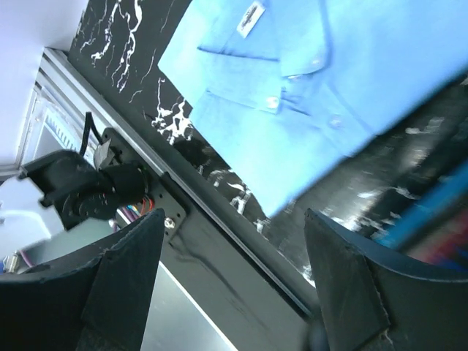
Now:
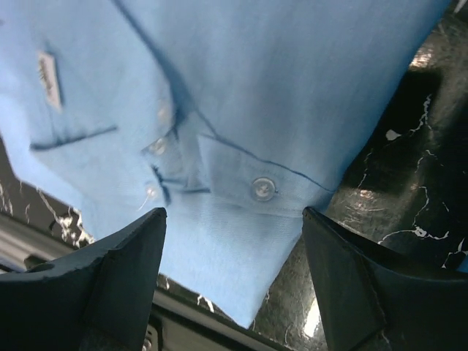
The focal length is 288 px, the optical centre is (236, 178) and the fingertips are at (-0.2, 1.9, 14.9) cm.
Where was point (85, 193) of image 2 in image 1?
[212, 91]
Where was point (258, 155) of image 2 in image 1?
[346, 103]
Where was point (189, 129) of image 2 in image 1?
[320, 75]
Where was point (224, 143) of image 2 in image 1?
[331, 90]
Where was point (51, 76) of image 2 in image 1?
[254, 17]
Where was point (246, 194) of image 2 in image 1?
[325, 121]
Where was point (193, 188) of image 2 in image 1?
[298, 108]
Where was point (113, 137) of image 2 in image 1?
[270, 64]
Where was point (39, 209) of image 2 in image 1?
[147, 96]
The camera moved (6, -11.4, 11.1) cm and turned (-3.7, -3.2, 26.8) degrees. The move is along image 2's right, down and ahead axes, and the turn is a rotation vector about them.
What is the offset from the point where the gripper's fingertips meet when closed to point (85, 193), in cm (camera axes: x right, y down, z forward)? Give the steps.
In image 1: (212, 91)
Lens distortion: small
Corrected for the turn = (212, 91) rotated by (3.7, 3.2, -26.8) degrees = (186, 89)
Disparity in y = 89 - 193 = -104 px
Pixels from centre = 89 - 178 = -89 px
Depth = (focal length · move down - pixels from centre · move ahead) / disparity = (288 · (-11.4) - (-89) · 11.1) / (-104) = (-3283.2 - (-987.9)) / (-104) = -2295.3 / (-104) = 22.1 cm
Right of the camera ≈ -11.8 cm
Down from the camera ≈ 1.1 cm
From the fingertips = (right, down, depth) - fingertips = (-11.8, 1.1, 22.1) - (-0.2, 1.9, 14.9) = (-11.6, -0.8, 7.2) cm
Between the fingers? no
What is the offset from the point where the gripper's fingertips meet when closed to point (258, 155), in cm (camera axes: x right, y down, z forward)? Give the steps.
In image 1: (346, 103)
Lens distortion: small
Corrected for the turn = (346, 103) rotated by (3.7, 3.2, -26.8) degrees = (315, 34)
Disparity in y = 34 - 155 = -121 px
Pixels from centre = 34 - 178 = -144 px
Depth = (focal length · move down - pixels from centre · move ahead) / disparity = (288 · (-11.4) - (-144) · 11.1) / (-121) = (-3283.2 - (-1598.4)) / (-121) = -1684.8 / (-121) = 13.9 cm
Right of the camera = (x - centre x) · depth / focal length = (258 - 236) · 13.9 / 288 = 1.1 cm
Down from the camera = (y - centre y) · depth / focal length = (155 - 178) · 13.9 / 288 = -1.1 cm
From the fingertips = (right, down, depth) - fingertips = (1.1, -1.1, 13.9) - (-0.2, 1.9, 14.9) = (1.3, -3.0, -1.0) cm
Between the fingers? no
